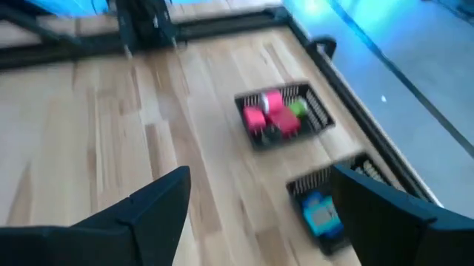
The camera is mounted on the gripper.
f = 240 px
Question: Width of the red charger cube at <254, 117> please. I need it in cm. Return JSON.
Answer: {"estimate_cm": 3.6}

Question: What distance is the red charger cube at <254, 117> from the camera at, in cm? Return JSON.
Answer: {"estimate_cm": 44.1}

